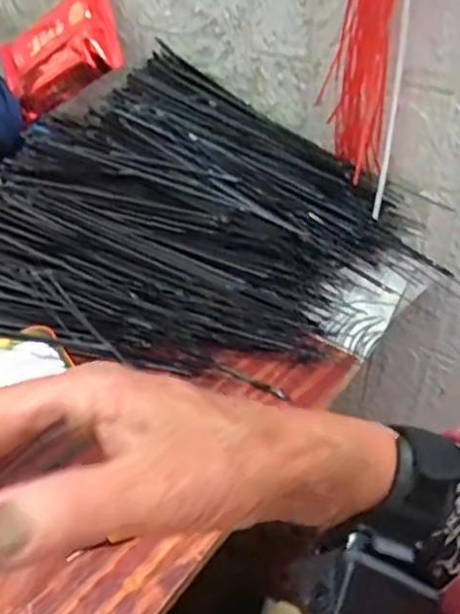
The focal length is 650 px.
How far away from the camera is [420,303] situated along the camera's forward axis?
0.792 meters

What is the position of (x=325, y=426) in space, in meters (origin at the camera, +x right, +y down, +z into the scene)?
(0.037, 0.047, 0.250)

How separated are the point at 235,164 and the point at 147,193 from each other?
0.315 feet

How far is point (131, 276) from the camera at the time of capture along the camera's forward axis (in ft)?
2.024

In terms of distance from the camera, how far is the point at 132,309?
1.948ft

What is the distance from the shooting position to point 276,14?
0.725 m

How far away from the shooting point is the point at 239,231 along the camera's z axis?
25.26 inches

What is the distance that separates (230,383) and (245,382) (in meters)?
0.013

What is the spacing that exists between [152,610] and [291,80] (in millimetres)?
576

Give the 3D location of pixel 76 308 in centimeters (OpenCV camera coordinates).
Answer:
(-13.4, 0.2, 57.7)

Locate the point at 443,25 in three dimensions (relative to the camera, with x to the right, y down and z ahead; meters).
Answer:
(0.198, -0.259, 0.621)

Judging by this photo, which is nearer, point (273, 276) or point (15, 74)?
point (273, 276)

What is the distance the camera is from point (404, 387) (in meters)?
0.887

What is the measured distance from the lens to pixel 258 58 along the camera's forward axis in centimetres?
76.7

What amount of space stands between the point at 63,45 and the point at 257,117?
0.858 ft

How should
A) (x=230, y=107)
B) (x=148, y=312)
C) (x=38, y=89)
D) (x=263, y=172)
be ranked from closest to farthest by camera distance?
1. (x=148, y=312)
2. (x=263, y=172)
3. (x=230, y=107)
4. (x=38, y=89)

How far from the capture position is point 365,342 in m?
0.647

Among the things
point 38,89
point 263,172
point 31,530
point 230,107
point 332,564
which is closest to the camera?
point 31,530

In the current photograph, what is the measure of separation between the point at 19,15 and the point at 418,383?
753mm

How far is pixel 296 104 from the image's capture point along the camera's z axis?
75.9cm

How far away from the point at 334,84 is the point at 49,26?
1.215 ft

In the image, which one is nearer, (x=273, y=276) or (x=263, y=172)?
(x=273, y=276)

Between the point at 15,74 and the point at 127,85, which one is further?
the point at 15,74
